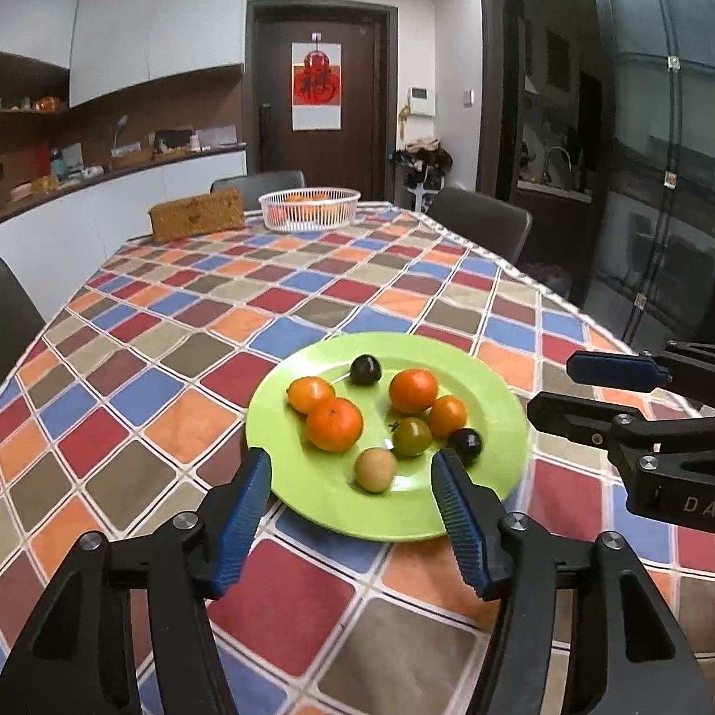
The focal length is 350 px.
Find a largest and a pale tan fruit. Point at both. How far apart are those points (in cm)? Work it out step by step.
Largest: at (334, 424), depth ≈ 23.1 cm
Pale tan fruit: at (375, 469), depth ≈ 21.0 cm
Difference across the image ≈ 3.7 cm
Depth difference = 23.1 - 21.0 = 2.1 cm
Straight-line distance = sqrt(difference across the image^2 + depth difference^2) = sqrt(3.7^2 + 2.1^2) = 4.3 cm
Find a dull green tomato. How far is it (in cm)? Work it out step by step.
Location: (413, 436)
Opposite edges: (392, 439), (432, 436)
Span in pixels = sqrt((432 - 392)^2 + (439 - 436)^2) = 40 px
Actual span ≈ 2.8 cm
Distance = focal length * actual span / span in pixels = 350 * 2.8 / 40 = 24.5 cm
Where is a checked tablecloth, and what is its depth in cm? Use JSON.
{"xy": [176, 300], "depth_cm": 47.0}
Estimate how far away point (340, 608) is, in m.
0.157
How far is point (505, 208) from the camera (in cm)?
63.2
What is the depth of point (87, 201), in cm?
122.0
